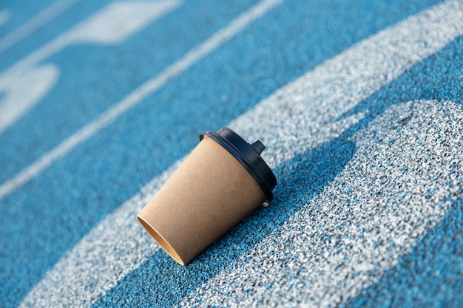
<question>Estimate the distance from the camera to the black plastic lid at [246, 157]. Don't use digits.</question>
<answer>fifty-three centimetres</answer>
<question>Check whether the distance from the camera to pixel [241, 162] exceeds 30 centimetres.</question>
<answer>yep</answer>
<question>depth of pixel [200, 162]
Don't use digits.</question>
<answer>fifty-five centimetres</answer>
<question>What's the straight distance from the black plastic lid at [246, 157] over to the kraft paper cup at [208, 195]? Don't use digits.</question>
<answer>five centimetres</answer>
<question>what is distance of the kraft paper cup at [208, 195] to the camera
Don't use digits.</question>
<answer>fifty-four centimetres</answer>
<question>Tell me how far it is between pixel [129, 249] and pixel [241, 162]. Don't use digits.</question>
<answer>seventeen centimetres</answer>
